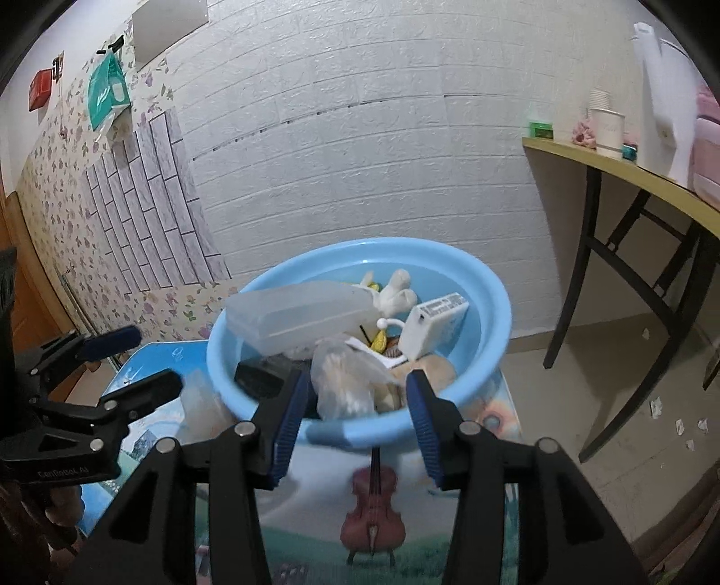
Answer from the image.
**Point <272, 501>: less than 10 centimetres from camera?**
no

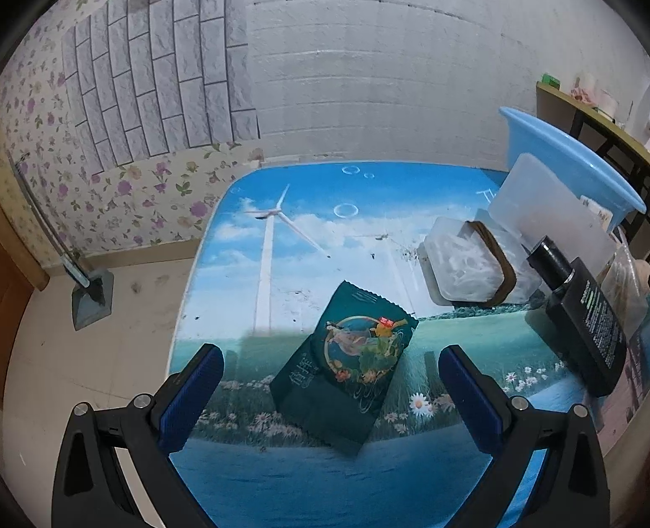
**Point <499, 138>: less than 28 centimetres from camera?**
no

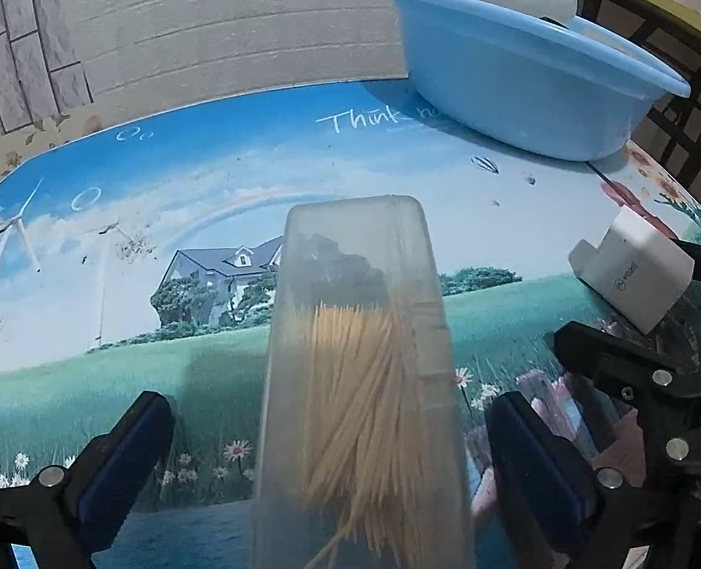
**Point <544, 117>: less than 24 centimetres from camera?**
yes

